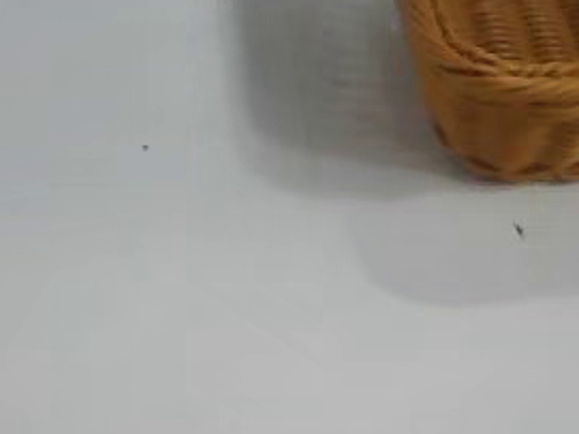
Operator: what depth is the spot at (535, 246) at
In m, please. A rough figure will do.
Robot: Approximately 0.45 m.
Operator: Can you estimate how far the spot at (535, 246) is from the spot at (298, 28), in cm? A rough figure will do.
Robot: Approximately 17 cm.
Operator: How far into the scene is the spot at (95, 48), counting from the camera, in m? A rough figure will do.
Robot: Approximately 0.52 m.
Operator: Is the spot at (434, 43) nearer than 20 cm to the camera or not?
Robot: No.
